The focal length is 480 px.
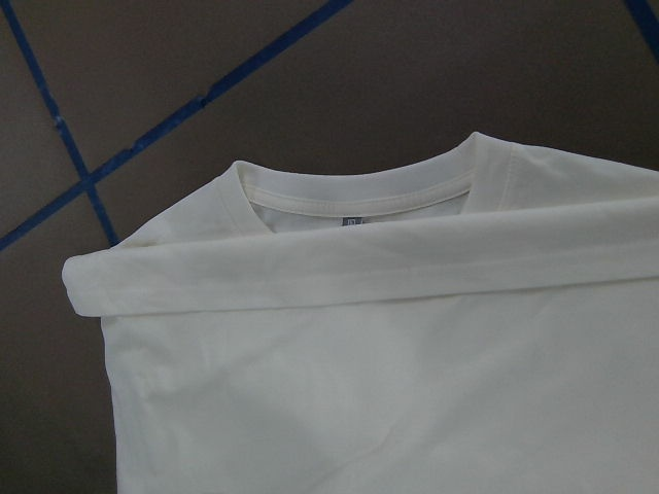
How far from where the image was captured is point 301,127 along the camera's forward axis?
12.89 inches

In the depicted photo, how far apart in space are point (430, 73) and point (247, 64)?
0.420ft

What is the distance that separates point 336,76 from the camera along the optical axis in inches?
12.56

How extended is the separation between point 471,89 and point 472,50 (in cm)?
2.3

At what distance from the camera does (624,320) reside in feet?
0.876

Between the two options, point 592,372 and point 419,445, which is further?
point 419,445

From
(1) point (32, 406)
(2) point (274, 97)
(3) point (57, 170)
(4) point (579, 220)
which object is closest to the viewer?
(4) point (579, 220)

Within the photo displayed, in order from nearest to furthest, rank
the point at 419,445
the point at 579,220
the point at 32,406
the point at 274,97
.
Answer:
the point at 579,220, the point at 419,445, the point at 274,97, the point at 32,406

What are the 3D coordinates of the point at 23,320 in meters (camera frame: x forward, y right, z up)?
(0.424, -0.275, -0.067)

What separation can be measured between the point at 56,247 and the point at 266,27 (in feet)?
0.831

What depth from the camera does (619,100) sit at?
0.884 ft

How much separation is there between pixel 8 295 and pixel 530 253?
1.426ft

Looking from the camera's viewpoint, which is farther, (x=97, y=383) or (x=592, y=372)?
(x=97, y=383)

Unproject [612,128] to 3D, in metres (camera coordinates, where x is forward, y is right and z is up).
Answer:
(0.271, 0.161, 0.067)

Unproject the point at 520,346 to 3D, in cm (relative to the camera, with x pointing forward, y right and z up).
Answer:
(28.5, 11.3, -6.0)

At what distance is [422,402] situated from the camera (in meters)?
0.302

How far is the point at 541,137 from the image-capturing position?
0.929 feet

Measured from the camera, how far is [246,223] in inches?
13.00

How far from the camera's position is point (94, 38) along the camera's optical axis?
37.7 centimetres

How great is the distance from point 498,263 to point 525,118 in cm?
8.9

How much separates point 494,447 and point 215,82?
0.307 metres

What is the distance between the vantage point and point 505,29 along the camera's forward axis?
0.938 feet

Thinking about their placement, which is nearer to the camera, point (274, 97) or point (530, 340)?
point (530, 340)
